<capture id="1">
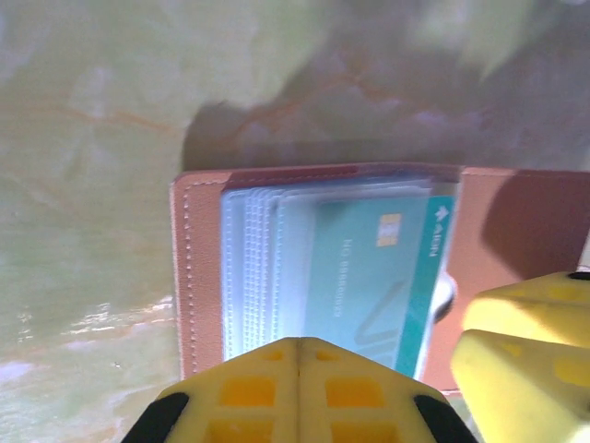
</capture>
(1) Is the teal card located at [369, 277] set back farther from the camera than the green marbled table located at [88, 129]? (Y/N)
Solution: Y
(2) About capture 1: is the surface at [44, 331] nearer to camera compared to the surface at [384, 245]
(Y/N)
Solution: Y
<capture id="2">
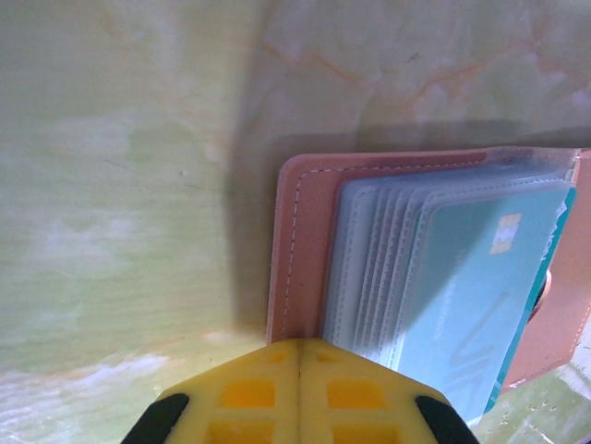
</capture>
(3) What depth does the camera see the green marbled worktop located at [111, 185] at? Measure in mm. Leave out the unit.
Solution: 61
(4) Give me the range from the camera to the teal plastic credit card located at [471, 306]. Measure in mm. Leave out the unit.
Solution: 97
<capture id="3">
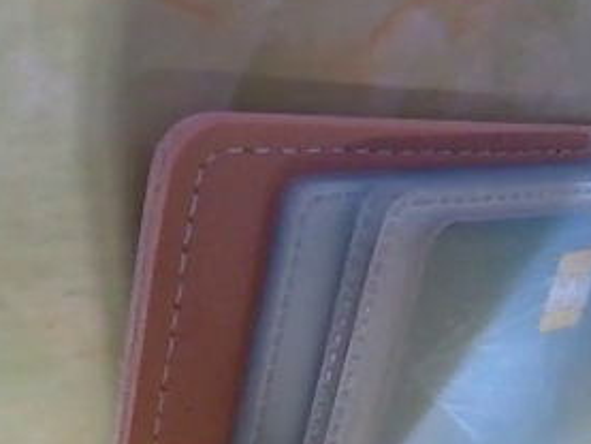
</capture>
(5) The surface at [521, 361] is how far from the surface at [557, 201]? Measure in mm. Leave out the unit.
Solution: 21
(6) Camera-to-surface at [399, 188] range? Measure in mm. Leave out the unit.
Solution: 85
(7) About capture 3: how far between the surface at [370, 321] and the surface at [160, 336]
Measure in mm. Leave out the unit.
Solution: 23
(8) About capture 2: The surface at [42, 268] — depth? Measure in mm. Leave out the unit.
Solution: 61
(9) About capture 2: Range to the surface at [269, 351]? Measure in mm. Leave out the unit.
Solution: 82
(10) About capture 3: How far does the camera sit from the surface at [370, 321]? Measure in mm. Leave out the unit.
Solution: 89
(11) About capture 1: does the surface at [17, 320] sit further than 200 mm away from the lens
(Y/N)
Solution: N
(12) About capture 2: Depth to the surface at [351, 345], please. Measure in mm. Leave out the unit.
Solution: 91
